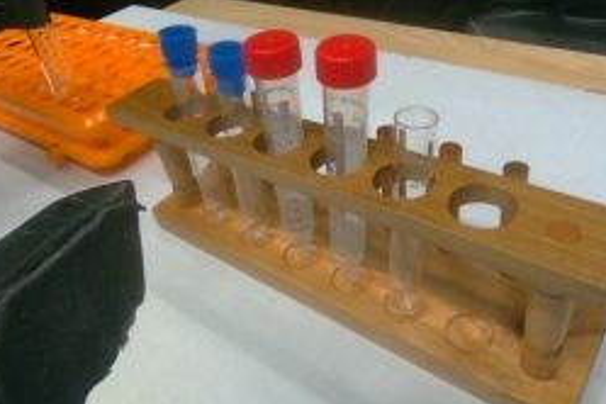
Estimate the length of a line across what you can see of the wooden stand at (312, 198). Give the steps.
True size ~ 24.6 cm
Edge pixels: (110, 106), (604, 331)
Size in pixels = sqrt((604 - 110)**2 + (331 - 106)**2) = 543 px
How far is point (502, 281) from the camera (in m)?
0.236
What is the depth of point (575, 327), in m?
0.213
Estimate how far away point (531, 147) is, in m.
0.334
